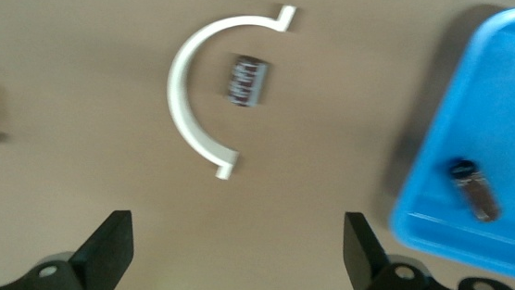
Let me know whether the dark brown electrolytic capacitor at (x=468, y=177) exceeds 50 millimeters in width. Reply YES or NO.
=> NO.
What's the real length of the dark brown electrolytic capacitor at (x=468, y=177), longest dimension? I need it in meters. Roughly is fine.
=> I'd say 0.07 meters.
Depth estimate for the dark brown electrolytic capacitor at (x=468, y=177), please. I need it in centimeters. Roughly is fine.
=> Its depth is about 36 centimeters.
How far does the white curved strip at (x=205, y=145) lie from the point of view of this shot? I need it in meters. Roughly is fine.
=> Close to 0.39 meters.
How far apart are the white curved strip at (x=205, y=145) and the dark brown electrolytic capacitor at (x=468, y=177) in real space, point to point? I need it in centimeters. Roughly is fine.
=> Estimated: 27 centimeters.
